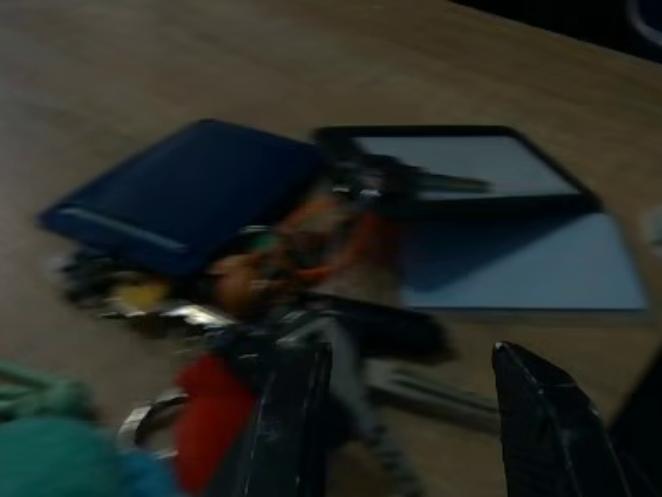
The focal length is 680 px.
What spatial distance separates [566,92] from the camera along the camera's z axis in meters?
0.36

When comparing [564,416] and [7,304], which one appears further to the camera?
[7,304]

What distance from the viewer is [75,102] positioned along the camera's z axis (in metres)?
0.34

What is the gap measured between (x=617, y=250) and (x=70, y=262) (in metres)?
0.20

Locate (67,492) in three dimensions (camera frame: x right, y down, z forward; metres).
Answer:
(-0.055, 0.051, 0.142)

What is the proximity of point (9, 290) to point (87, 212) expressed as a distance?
3.9cm

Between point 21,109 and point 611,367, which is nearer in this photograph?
point 611,367

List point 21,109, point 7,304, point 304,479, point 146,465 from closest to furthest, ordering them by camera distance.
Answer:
point 304,479, point 146,465, point 7,304, point 21,109

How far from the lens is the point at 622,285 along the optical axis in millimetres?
246

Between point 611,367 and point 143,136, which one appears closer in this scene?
point 611,367

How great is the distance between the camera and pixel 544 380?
8.9 centimetres

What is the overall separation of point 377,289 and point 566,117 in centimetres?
16.3

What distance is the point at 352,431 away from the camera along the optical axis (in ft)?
0.62

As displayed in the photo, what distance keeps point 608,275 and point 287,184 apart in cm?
12.7

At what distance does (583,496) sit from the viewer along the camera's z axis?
2.77 inches

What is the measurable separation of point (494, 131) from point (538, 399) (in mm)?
245

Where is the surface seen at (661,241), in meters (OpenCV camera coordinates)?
(0.132, -0.003, 0.267)

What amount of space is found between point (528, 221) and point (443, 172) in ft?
0.13

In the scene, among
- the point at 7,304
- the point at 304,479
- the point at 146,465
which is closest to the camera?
the point at 304,479

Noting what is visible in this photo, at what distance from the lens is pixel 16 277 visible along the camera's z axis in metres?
0.25

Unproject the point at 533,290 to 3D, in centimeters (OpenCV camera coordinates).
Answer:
(7.3, 1.5, 24.3)

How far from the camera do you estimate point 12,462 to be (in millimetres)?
145

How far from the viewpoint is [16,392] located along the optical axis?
20.7cm
